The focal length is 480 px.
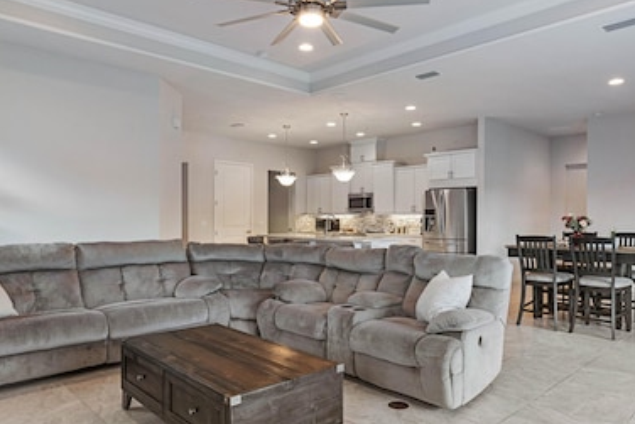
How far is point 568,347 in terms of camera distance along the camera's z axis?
440cm

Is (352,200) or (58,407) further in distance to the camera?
(352,200)

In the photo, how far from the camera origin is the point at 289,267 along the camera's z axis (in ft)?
16.6

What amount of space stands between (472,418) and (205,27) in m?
4.11

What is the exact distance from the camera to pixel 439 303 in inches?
132

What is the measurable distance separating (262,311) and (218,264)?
3.16ft

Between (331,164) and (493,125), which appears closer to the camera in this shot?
(493,125)

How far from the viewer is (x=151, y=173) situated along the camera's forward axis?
5.58 meters

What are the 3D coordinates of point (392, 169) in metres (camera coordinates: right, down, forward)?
(1.41, -0.77, 9.04)

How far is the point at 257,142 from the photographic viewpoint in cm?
985

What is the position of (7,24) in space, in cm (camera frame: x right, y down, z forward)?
(-261, -157, 413)

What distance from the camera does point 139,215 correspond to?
5.47m

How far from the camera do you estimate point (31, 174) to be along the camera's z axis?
4.71 m

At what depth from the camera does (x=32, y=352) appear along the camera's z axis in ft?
11.2

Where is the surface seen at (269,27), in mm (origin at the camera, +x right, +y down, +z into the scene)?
(-468, -1781, 4755)

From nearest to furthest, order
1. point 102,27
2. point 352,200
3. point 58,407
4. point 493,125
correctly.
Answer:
point 58,407, point 102,27, point 493,125, point 352,200

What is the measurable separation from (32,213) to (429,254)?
3.79m

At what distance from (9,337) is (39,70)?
2733 millimetres

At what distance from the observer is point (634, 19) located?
394 cm

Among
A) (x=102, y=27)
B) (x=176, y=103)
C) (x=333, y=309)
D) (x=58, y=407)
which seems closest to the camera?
(x=58, y=407)

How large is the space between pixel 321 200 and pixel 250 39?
5374 mm

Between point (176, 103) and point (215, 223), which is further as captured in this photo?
point (215, 223)

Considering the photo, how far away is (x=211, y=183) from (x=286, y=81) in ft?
11.7
